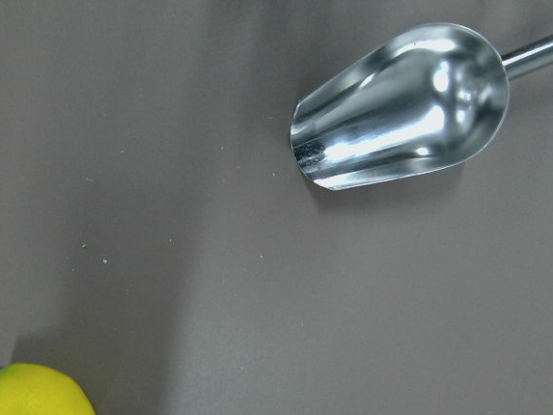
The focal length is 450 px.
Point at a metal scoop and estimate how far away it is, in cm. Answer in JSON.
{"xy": [415, 108], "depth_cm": 31.8}
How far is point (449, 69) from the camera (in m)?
0.313
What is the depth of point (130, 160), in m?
0.336
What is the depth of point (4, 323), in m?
0.336
